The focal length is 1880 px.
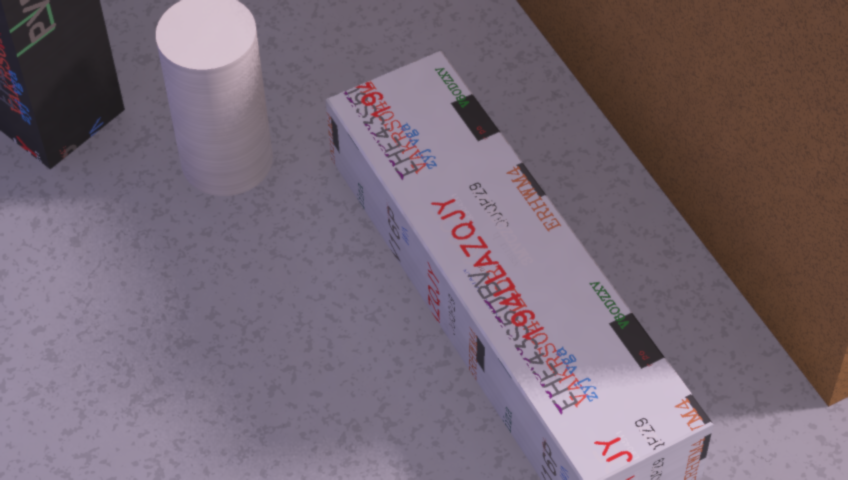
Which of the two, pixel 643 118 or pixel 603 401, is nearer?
pixel 603 401

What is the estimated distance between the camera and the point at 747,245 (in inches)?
25.21

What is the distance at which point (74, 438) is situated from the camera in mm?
632

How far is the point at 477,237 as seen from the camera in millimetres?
633

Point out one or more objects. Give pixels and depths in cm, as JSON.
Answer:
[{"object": "box", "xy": [512, 283], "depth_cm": 62.2}]

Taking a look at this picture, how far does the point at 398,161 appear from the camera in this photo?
652 millimetres

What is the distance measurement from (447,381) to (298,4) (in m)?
0.183

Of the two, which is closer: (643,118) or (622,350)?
(622,350)

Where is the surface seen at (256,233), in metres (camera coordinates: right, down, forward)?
(-0.061, -0.002, 0.679)

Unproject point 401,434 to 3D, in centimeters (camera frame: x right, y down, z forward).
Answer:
(-0.8, 6.5, 63.1)

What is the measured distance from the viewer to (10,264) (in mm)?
673

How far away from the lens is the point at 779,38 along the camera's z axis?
0.561 metres

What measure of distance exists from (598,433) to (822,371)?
0.292ft

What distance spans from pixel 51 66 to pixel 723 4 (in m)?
0.238

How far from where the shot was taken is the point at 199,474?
24.53 inches

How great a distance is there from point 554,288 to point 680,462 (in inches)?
2.76

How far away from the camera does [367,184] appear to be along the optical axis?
66.5 centimetres

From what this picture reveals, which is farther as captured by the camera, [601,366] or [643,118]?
[643,118]
